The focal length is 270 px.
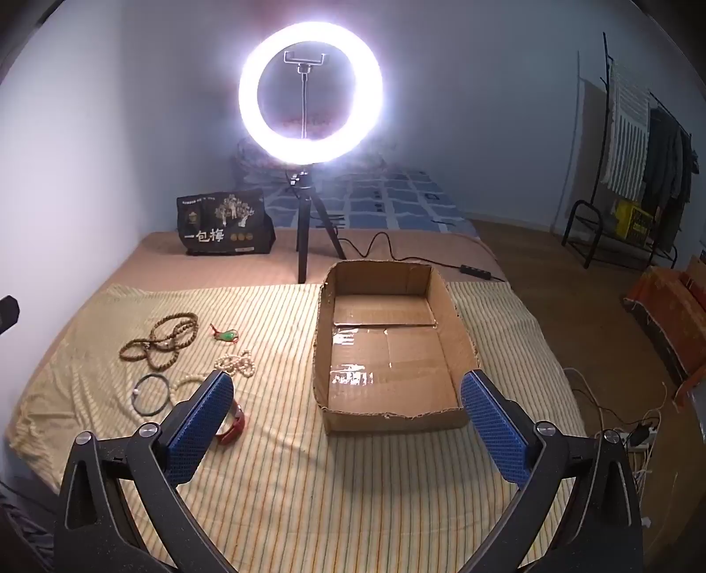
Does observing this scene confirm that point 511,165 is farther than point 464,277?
Yes

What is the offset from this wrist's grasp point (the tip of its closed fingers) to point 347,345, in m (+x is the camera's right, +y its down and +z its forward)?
(-0.001, 0.034, 0.232)

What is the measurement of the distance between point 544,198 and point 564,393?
186.0 centimetres

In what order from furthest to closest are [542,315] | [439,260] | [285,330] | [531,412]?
[542,315] → [439,260] → [285,330] → [531,412]

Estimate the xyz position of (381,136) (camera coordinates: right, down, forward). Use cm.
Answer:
(14.8, -68.5, 103.9)

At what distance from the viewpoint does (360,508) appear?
0.195 metres

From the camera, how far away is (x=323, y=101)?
1.142 feet

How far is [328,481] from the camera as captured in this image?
0.219 meters

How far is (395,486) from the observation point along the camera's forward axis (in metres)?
0.213

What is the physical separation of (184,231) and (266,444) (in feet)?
1.732

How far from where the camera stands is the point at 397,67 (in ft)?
3.851

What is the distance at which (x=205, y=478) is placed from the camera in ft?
0.675

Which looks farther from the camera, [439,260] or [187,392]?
[439,260]

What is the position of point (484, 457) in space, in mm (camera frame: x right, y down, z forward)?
(148, 178, 226)

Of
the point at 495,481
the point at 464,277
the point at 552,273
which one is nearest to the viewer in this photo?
the point at 495,481

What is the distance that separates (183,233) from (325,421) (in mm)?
556

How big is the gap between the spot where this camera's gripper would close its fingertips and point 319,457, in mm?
174

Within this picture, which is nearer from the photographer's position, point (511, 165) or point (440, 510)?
point (440, 510)

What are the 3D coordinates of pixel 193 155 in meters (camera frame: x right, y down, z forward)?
(-0.591, -0.528, 0.823)

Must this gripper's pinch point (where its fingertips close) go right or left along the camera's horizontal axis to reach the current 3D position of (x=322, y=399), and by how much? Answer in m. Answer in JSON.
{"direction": "left", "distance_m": 0.026}

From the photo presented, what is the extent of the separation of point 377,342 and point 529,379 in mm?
229

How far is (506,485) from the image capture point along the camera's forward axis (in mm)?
194

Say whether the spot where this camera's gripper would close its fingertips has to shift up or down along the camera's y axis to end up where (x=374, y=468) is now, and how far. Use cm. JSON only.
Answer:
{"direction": "down", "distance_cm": 13.9}

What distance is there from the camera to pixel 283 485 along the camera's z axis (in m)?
0.213

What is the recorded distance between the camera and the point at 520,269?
3.862 feet

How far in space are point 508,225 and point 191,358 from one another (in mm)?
1979

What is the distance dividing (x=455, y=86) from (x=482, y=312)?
156.6 centimetres
